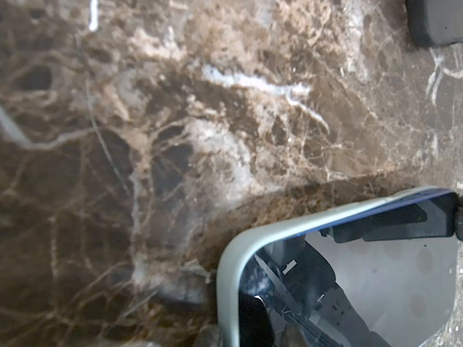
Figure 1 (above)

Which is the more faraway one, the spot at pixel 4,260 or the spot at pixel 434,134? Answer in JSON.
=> {"value": "spot at pixel 434,134"}
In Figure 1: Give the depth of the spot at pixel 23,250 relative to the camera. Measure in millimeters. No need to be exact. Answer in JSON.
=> {"value_mm": 73}
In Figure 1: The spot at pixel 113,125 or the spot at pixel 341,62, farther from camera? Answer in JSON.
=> {"value": "spot at pixel 341,62"}
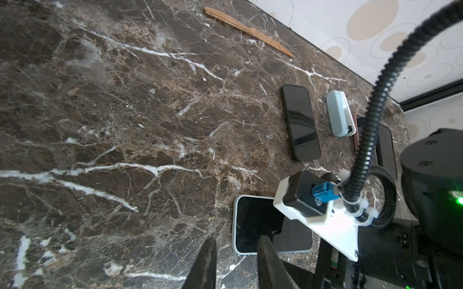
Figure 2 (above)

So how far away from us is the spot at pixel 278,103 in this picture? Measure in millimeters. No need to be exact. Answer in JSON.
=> {"value_mm": 351}
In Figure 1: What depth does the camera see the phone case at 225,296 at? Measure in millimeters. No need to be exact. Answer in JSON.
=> {"value_mm": 92}
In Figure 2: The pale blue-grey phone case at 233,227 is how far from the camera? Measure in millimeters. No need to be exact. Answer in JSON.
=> {"value_mm": 241}
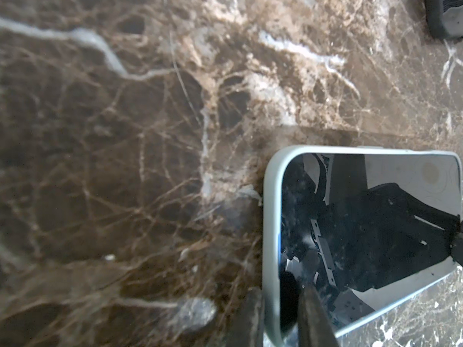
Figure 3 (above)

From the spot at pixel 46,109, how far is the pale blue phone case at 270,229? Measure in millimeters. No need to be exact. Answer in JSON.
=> {"value_mm": 71}
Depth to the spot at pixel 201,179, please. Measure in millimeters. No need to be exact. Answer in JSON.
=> {"value_mm": 91}
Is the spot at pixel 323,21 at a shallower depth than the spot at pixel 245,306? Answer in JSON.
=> {"value": false}
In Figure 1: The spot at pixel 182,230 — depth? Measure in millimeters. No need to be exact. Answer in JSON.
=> {"value_mm": 94}
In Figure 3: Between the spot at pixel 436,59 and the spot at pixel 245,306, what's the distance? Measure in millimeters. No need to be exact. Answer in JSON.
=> {"value_mm": 187}
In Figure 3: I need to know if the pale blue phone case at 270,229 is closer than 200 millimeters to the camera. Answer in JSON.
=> {"value": true}
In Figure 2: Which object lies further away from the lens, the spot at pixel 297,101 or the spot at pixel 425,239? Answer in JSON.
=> {"value": "spot at pixel 297,101"}
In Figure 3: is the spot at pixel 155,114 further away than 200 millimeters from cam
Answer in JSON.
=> {"value": false}
